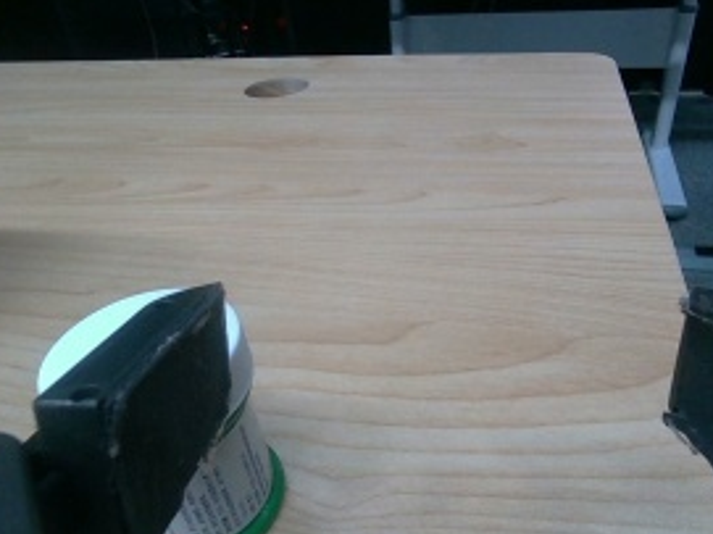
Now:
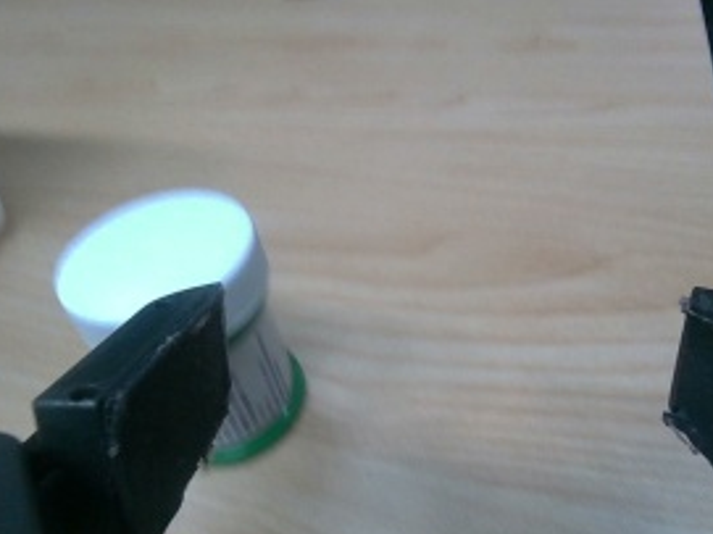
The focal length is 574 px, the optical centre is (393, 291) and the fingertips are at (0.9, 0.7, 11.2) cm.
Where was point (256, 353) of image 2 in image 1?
[239, 445]
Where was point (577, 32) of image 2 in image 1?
[524, 133]
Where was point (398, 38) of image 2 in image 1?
[359, 137]
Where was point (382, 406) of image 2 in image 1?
[364, 497]
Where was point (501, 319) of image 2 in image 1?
[475, 404]
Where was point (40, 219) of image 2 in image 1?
[1, 318]
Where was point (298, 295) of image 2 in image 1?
[275, 389]
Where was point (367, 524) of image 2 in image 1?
out of view
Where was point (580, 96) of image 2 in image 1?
[532, 190]
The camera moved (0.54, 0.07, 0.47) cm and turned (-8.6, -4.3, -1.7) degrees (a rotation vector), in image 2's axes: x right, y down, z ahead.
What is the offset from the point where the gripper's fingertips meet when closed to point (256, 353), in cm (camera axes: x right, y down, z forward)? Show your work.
In image 1: (239, 445)
Lens distortion: small
Corrected for the turn = (239, 445) rotated by (8.6, 4.3, 1.7) degrees = (285, 350)
Parallax in x = 285 - 256 = 29 px
Pixels from centre = 285 - 393 = -108 px
Depth = (focal length * move right - pixels from centre * move ahead) / parallax = (574 * 0.54 - (-108) * 0.47) / 29 = (309.96 - (-50.76)) / 29 = 360.72 / 29 = 12.4 cm
Right of the camera = (x - centre x) * depth / focal length = (256 - 393) * 12.4 / 574 = -3.0 cm
Down from the camera = (y - centre y) * depth / focal length = (353 - 291) * 12.4 / 574 = 1.3 cm
From the fingertips = (right, down, depth) - fingertips = (-3.0, 1.3, 12.4) - (0.9, 0.7, 11.2) = (-3.9, 0.6, 1.2) cm
Would closing now pinch that exact spot? maybe
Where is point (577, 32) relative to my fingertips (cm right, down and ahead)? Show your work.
In image 1: (524, 133)
Lens distortion: small
Corrected for the turn = (524, 133) rotated by (8.6, 4.3, 1.7) degrees = (585, 36)
Parallax in x = 585 - 577 = 8 px, too small to triangulate
Depth by eye ≈ 30.4 cm
Right of the camera = (x - centre x) * depth / focal length = (577 - 393) * 30.4 / 574 = 9.7 cm
Down from the camera = (y - centre y) * depth / focal length = (32 - 291) * 30.4 / 574 = -13.7 cm
From the fingertips = (right, down, depth) - fingertips = (9.7, -13.7, 30.4) - (0.9, 0.7, 11.2) = (8.8, -14.4, 19.2) cm
Would closing now pinch that exact spot? no
